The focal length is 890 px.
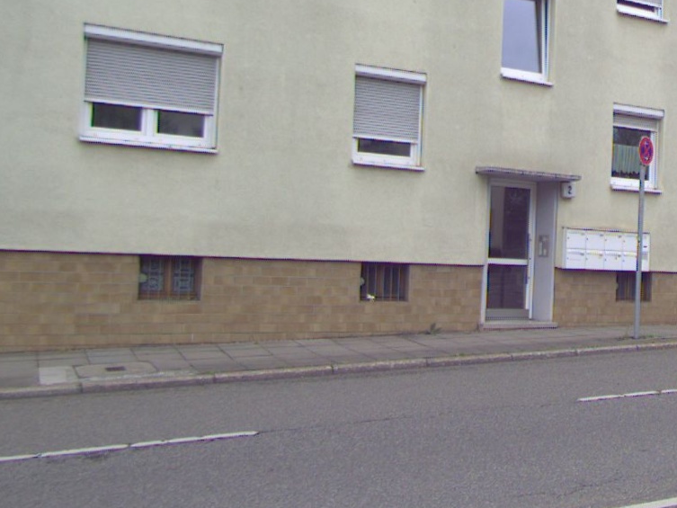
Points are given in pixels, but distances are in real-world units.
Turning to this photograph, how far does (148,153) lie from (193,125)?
0.81 m

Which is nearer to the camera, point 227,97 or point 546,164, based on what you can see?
point 227,97

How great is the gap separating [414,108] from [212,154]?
302 cm

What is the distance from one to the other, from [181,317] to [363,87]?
3.99m

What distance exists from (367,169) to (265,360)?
357cm

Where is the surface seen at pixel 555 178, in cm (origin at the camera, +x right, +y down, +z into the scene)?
(348, -118, 1406)

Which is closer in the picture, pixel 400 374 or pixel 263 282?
pixel 400 374

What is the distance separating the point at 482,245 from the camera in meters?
14.1

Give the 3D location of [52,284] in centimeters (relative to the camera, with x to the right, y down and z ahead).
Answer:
(-335, 34, 1191)

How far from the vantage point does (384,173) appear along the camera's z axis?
13171 mm

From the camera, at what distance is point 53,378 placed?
32.6ft

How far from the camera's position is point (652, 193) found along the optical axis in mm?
14694

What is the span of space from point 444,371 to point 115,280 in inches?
180

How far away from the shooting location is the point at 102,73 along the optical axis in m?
12.1

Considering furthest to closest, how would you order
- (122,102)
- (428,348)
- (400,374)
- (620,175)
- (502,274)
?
(502,274), (620,175), (122,102), (428,348), (400,374)

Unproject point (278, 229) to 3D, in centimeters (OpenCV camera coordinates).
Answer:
(-77, -33, 1269)

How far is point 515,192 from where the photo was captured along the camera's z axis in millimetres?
16056

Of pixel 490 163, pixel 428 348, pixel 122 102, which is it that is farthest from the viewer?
pixel 490 163

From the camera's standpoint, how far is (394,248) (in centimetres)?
1323

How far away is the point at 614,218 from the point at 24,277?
8.70 metres

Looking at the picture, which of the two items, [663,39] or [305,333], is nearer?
[305,333]

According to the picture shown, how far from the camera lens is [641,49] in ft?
47.8

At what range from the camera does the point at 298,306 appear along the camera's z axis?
42.2 feet
